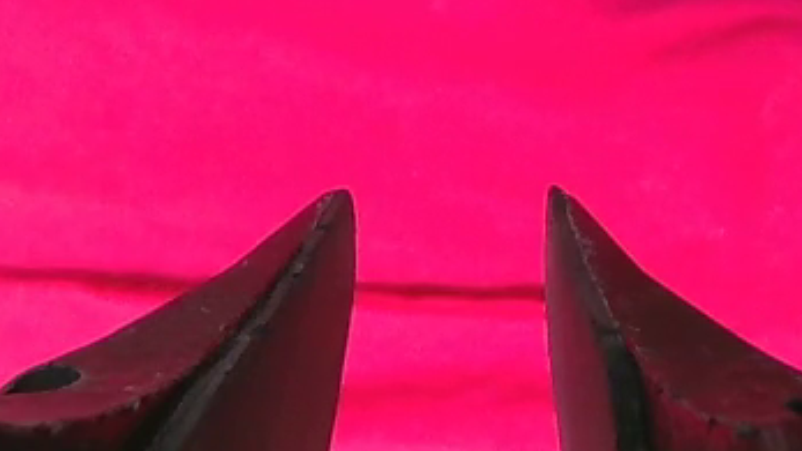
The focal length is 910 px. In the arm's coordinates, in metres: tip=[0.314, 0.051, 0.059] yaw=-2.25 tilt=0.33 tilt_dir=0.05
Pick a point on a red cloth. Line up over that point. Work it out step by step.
Red cloth: pixel (26, 58)
Spot straight below the gripper: (504, 62)
Offset right in the image ≈ -0.111 m
Offset up in the image ≈ -0.012 m
Image right, in the arm's axes = (cos(yaw), sin(yaw)) = (cos(-2.25), sin(-2.25)) = (-0.628, -0.778)
Image up, in the arm's axes = (-sin(yaw), cos(yaw)) = (0.778, -0.628)
Move = offset right × image right + offset up × image up = -0.111 × (-0.628, -0.778) + (-0.012) × (0.778, -0.628) = (0.060, 0.094) m
Target = tip + move = (0.314, 0.051) + (0.060, 0.094) = (0.374, 0.145) m
Distance to move = √(0.060² + 0.094²) = 0.112 m
Already lined up (within 0.02 m)? 0.112 ≥ 0.02, so no
